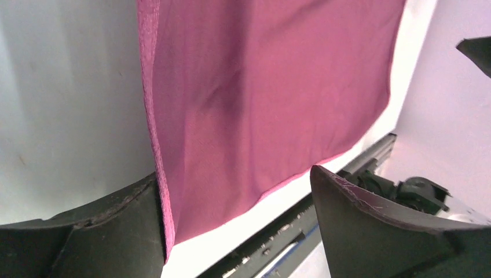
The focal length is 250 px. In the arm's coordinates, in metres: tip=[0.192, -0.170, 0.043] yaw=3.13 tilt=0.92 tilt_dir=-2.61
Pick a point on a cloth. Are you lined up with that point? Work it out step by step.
Cloth: pixel (264, 70)
Where the gripper would land if lowered vertically: (203, 149)
Error right in the picture ≈ 0.064 m
Error up in the picture ≈ 0.044 m
Picture right, in the arm's axes = (cos(yaw), sin(yaw)) = (cos(3.13), sin(3.13)) = (-1.000, 0.012)
Picture up, in the arm's axes = (-sin(yaw), cos(yaw)) = (-0.012, -1.000)
Move = error right × picture right + error up × picture up = 0.064 × (-1.000, 0.012) + 0.044 × (-0.012, -1.000) = (-0.065, -0.043) m
New position = tip + move = (0.192, -0.170) + (-0.065, -0.043) = (0.127, -0.213) m
Length of the move = √((-0.065)² + (-0.043)²) = 0.078 m
Lined up (within 0.02 m)? 0.078 ≥ 0.02, so no
